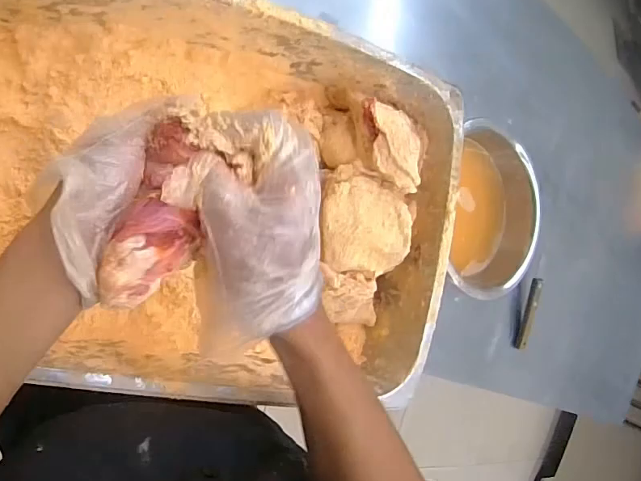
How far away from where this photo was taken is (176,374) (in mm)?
367

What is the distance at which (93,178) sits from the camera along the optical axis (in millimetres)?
229

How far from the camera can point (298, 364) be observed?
302 millimetres

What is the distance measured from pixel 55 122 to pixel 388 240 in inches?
12.96

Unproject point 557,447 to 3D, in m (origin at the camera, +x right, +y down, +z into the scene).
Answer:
(1.535, 1.103, 2.584)

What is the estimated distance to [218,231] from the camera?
9.72 inches

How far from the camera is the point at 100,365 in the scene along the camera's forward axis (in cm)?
33.9

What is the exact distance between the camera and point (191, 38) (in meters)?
0.433

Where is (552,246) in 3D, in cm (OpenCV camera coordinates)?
(41.6, -0.5, 81.0)

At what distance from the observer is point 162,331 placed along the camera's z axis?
0.431 meters

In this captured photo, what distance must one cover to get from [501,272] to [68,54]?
56.6 centimetres

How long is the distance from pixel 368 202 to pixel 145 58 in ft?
0.801

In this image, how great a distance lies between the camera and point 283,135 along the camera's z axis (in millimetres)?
254

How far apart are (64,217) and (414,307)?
37.1 cm

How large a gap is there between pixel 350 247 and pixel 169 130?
0.843ft

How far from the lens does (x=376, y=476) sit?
0.320 m

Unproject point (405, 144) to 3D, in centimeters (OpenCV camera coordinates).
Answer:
(8.6, -9.2, 47.2)
